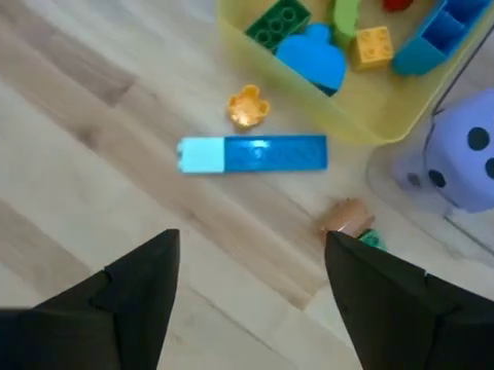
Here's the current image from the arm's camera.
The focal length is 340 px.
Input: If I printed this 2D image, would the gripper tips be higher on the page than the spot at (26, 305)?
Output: Yes.
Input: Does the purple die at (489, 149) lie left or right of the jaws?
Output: Right.
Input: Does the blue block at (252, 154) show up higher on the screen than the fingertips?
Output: Yes.
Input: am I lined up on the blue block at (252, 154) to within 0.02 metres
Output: No.
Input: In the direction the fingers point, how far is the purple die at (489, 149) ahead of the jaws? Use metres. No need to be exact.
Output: 0.14 metres.
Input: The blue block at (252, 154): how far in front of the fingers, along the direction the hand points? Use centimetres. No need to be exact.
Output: 20 centimetres.
